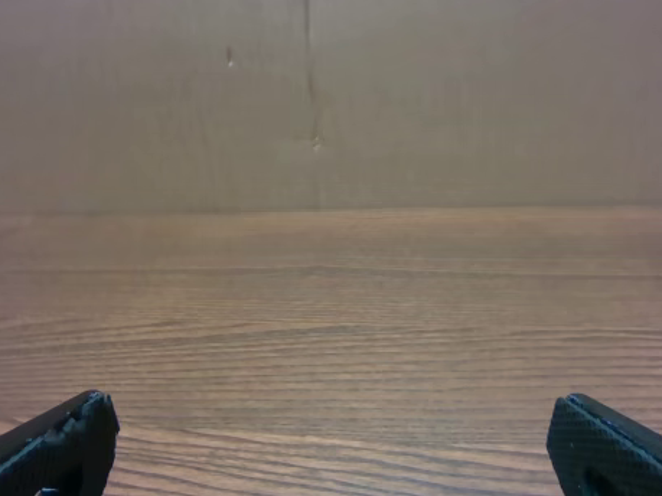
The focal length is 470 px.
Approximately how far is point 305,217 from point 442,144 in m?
0.20

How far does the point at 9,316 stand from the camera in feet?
1.53

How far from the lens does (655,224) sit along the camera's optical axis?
0.54 m

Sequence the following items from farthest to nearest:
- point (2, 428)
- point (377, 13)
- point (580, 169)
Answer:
point (580, 169) → point (377, 13) → point (2, 428)

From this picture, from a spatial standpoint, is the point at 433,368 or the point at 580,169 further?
the point at 580,169

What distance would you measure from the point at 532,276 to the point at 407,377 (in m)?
0.19

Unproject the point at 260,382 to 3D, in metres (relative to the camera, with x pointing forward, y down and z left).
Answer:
(0.360, 0.104, 0.054)

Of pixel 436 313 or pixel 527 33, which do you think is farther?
pixel 527 33

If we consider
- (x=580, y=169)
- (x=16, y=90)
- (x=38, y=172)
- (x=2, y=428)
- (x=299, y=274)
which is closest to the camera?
(x=2, y=428)

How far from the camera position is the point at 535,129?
56.7 centimetres

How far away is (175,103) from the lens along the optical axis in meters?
0.61

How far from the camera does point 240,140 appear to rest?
24.47 inches

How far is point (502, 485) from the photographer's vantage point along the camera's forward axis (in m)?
0.27

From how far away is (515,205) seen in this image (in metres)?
0.61

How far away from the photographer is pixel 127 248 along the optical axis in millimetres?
585

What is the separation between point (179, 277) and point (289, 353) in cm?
19.0

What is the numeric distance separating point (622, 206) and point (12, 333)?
27.40 inches

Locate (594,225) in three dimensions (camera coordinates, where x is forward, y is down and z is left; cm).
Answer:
(54.4, -2.6, -30.9)

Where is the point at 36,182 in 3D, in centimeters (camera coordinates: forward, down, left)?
(68.8, -9.7, 43.5)

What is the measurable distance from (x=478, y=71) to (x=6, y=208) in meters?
0.71

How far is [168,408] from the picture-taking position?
34.3 centimetres

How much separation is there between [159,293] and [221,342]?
0.12m

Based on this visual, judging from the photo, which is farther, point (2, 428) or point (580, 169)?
point (580, 169)
